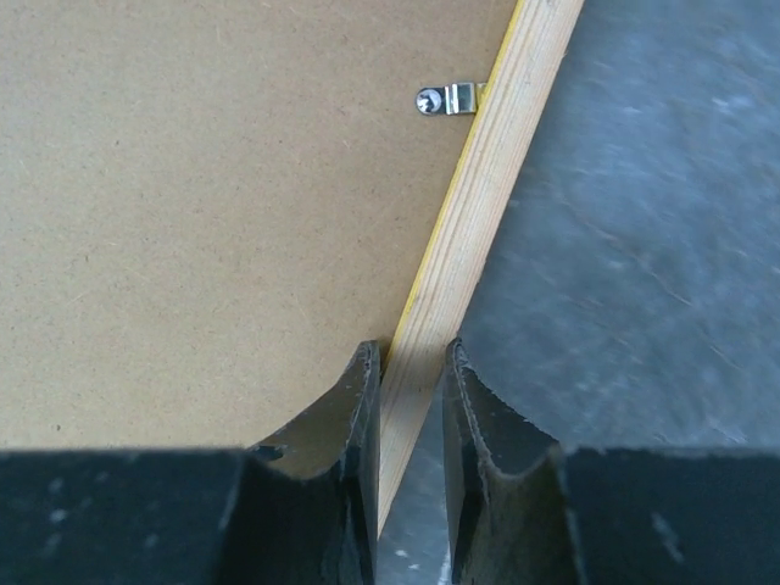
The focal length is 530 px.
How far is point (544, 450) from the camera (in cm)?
7.5
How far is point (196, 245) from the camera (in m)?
0.146
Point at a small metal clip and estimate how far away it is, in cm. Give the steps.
Position in the image: (450, 100)
Edge pixels: (416, 99), (480, 97)
Size in the image = √((480 - 416)² + (99 - 97)²) = 64 px
Real size ≈ 1.8 cm
Depth = focal length × real size / size in the image = 530 × 1.8 / 64 = 14.9 cm
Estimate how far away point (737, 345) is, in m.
0.172
